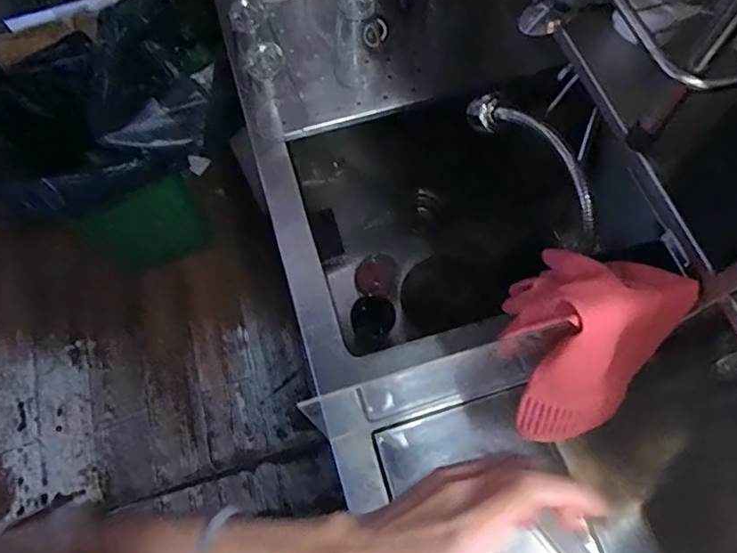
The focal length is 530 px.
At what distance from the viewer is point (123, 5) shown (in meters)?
1.318

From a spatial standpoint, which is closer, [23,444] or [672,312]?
[672,312]

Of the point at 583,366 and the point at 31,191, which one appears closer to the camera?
the point at 583,366

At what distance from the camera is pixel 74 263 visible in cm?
167.5

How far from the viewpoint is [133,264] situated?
1.699m

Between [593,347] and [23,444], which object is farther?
[23,444]

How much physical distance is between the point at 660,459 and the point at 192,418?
119.0cm

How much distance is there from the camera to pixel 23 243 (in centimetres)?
165.8

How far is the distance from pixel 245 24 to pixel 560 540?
842 mm

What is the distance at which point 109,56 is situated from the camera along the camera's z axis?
133.3 centimetres

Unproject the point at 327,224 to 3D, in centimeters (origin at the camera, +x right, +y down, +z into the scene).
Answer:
(-8.9, -11.1, 114.8)

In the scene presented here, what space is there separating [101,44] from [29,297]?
801 mm

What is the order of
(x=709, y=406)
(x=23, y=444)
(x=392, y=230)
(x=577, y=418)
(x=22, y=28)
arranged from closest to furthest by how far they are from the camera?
(x=577, y=418)
(x=709, y=406)
(x=392, y=230)
(x=22, y=28)
(x=23, y=444)

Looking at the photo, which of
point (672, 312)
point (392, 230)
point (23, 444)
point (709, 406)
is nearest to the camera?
point (672, 312)

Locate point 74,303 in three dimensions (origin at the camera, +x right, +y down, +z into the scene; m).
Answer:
(-0.899, 0.082, 1.626)

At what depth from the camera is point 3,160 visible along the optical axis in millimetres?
1594

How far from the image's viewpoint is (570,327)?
0.408 m

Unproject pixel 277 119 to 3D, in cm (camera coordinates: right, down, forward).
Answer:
(-15.1, -25.9, 88.0)

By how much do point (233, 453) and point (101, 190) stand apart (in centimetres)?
74.9

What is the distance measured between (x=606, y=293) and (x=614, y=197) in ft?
1.453

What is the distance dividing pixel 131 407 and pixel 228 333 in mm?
329

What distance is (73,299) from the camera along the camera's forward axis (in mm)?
1631

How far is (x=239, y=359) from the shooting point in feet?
5.061
